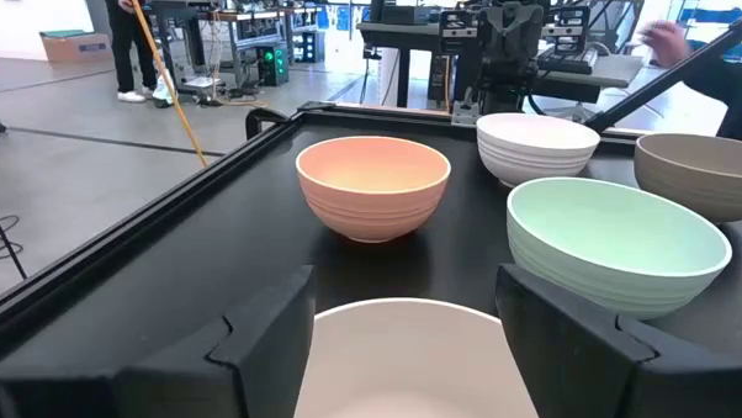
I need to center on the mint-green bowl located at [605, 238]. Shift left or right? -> Easy: right.
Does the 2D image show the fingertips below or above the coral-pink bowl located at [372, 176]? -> The fingertips appear below the coral-pink bowl located at [372, 176] in the 2D image.
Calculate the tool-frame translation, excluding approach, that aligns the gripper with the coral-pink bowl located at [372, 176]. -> Move 1.0 cm left and 5.6 cm down.
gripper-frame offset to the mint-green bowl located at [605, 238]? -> It's 19.6 cm right, 8.3 cm down and 22.7 cm forward.
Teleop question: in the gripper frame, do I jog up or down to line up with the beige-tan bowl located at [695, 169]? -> To aim directly at the beige-tan bowl located at [695, 169], the end effector must shift, in its own frame, down.
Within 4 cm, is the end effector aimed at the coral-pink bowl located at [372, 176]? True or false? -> False
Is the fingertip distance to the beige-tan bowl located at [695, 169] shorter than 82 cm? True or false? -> True
